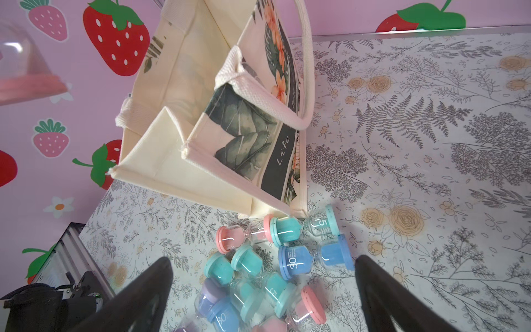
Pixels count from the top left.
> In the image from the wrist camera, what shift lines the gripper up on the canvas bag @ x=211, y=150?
4.1 cm left and 3.2 cm up
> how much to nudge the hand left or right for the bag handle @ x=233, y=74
2.2 cm left
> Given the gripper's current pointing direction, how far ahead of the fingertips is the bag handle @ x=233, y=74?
8.2 cm
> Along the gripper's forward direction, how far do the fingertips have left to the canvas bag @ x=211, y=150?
7.0 cm
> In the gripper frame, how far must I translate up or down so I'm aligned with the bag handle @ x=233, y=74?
8.1 cm up
